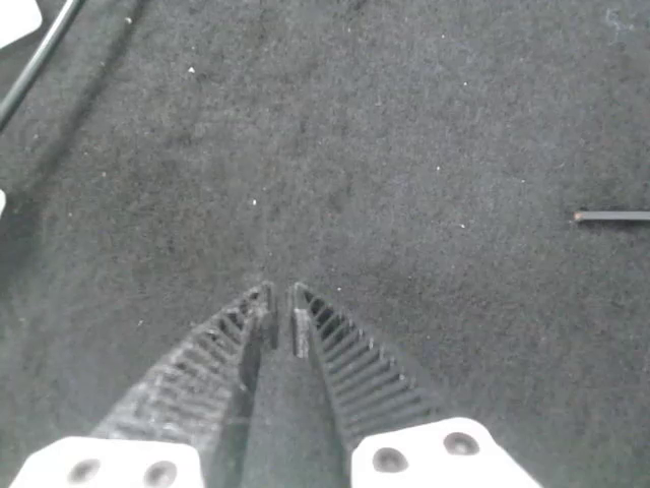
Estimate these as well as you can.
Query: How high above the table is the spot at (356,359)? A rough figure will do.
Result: 0.04 metres.
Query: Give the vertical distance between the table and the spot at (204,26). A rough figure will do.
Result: 0.00 metres.
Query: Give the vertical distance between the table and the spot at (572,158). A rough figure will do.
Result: 0.00 metres.
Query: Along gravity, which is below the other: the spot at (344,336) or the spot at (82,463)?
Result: The spot at (344,336).
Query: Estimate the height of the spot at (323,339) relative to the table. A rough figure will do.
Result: 0.04 metres.
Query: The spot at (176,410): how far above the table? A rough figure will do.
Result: 0.06 metres.
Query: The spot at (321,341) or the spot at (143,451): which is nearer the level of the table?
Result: The spot at (321,341).
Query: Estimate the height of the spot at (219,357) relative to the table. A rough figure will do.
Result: 0.05 metres.
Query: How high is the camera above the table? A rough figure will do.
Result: 0.14 metres.
